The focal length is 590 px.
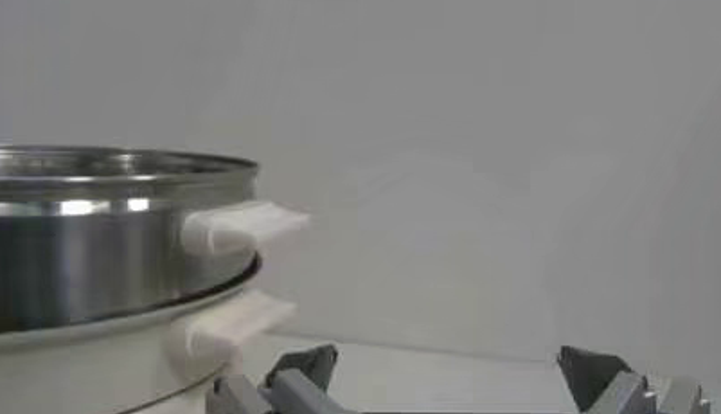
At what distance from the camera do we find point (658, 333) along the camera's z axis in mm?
607

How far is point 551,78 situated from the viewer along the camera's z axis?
60.5 cm

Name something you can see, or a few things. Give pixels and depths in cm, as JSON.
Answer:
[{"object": "steamer", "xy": [20, 247], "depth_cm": 29.3}]

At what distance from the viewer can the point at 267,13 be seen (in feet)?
2.235

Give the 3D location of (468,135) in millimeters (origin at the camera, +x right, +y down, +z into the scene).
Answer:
(119, -77, 635)

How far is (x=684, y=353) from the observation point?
603 mm

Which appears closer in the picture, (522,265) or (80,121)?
(522,265)

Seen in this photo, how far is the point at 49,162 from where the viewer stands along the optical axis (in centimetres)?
52.9

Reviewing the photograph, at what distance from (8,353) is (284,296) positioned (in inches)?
16.87

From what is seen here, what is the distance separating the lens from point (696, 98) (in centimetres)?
56.9

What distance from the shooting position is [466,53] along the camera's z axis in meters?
0.626

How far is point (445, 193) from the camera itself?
25.61 inches

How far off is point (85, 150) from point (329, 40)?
277 millimetres

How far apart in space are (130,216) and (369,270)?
39.5 cm

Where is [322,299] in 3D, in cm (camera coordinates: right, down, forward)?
(-4.3, 11.0, 70.5)

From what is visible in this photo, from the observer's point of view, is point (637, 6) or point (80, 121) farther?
point (80, 121)

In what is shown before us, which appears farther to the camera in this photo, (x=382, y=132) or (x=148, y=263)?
(x=382, y=132)

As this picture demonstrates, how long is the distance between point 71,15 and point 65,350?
0.569m
